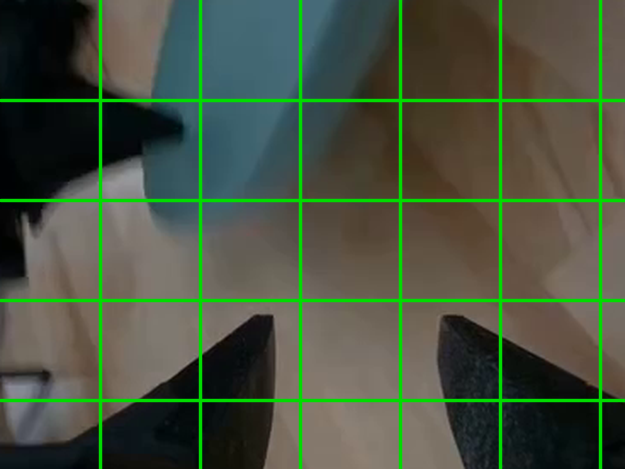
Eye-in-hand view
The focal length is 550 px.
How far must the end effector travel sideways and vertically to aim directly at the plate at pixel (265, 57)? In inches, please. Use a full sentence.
Lining up the fingers on the plate at pixel (265, 57) means moving them 1.3 inches left and 2.0 inches up.
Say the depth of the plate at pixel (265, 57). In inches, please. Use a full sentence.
The distance between the lens and the plate at pixel (265, 57) is 9.3 inches.
